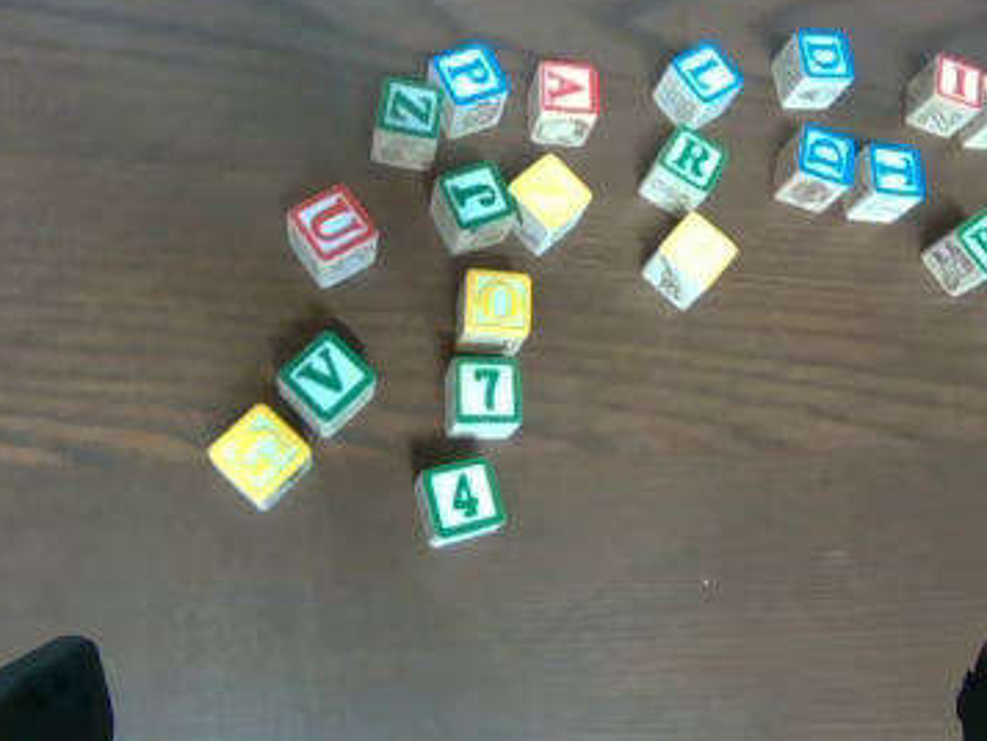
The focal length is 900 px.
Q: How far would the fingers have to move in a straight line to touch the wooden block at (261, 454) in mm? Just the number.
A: 289
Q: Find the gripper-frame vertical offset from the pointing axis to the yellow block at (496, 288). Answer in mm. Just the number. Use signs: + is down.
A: 73
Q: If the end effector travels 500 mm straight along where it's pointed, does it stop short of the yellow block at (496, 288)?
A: Nope
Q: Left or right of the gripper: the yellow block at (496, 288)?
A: left
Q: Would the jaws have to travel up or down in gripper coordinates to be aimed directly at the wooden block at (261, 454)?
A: down
